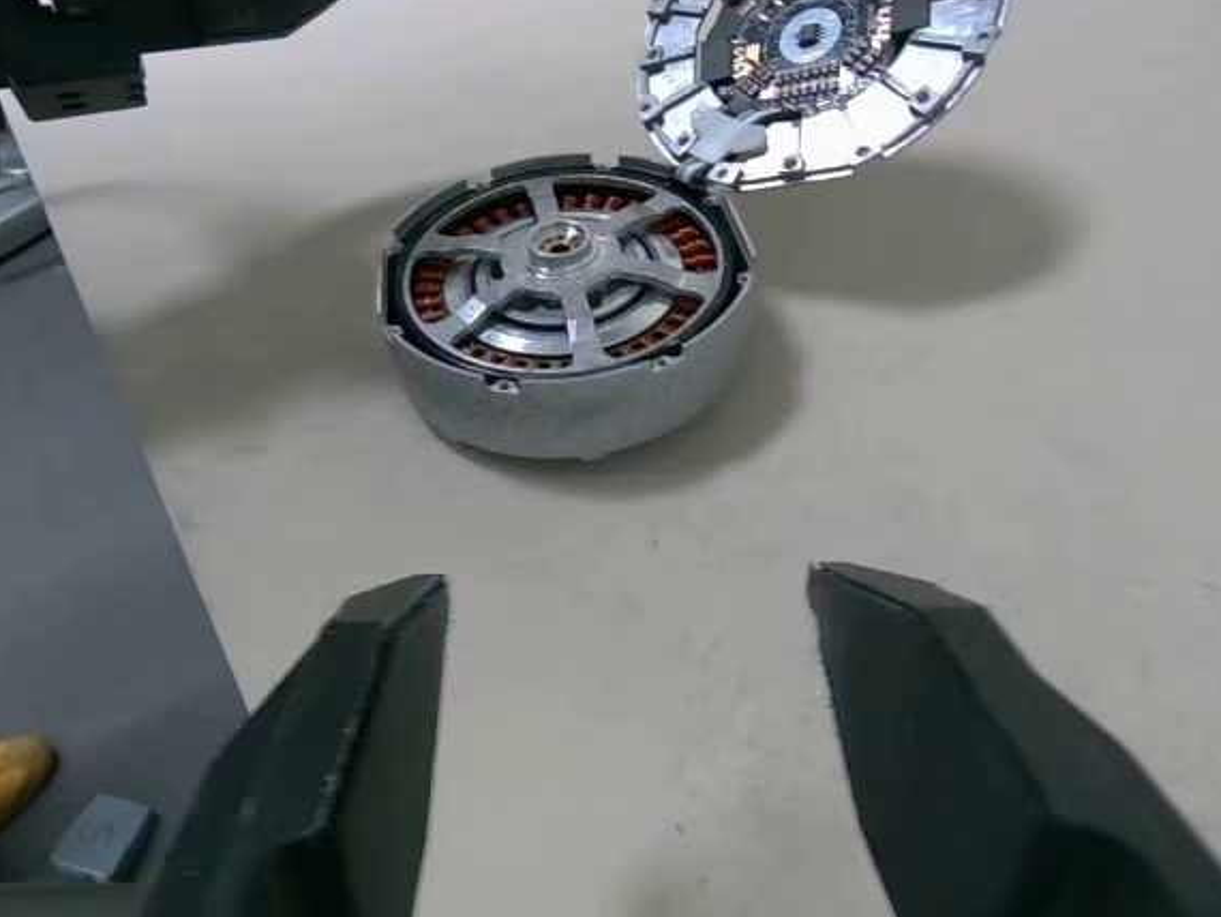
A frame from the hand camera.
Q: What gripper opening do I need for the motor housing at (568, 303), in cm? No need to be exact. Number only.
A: 9
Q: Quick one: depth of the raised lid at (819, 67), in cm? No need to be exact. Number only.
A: 20
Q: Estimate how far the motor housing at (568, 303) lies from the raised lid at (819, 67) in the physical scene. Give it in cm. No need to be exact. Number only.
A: 8
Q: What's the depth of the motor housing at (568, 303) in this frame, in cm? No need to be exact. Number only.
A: 19
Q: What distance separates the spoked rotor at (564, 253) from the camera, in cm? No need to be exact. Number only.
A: 20
